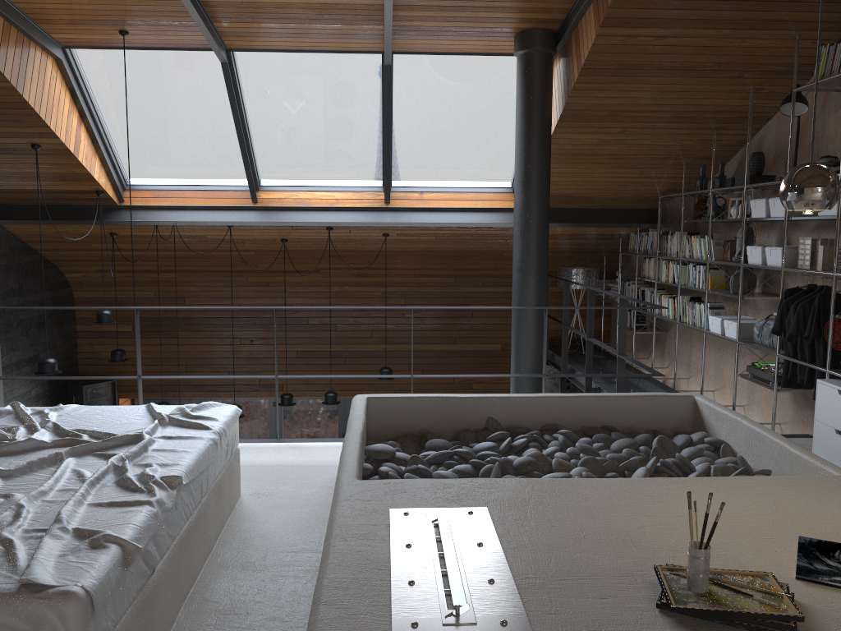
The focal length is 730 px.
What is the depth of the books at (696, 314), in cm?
641.9
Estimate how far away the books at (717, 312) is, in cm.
612.8
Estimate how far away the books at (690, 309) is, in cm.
660.7
